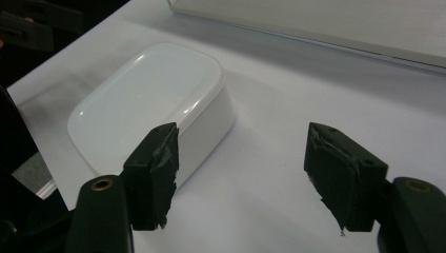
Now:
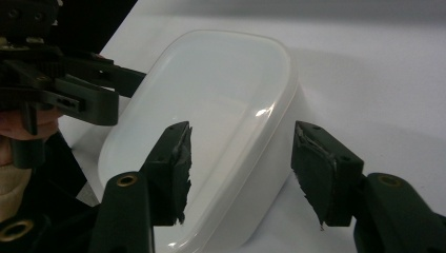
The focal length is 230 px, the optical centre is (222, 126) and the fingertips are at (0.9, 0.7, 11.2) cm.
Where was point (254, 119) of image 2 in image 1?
[186, 108]
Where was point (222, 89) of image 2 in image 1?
[171, 87]
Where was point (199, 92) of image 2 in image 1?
[156, 86]
